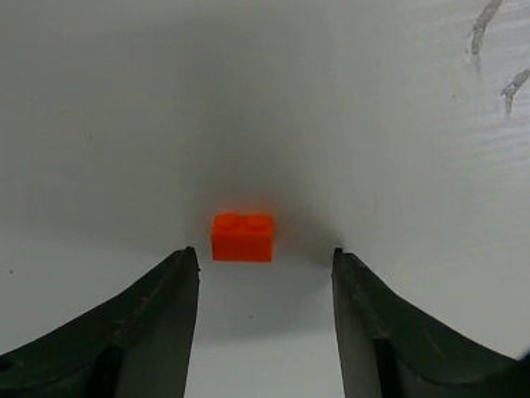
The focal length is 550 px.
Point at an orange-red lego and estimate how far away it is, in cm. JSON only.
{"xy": [241, 235], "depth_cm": 14.1}
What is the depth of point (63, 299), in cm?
16.7
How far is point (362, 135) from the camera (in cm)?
13.0
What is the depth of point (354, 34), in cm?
11.6
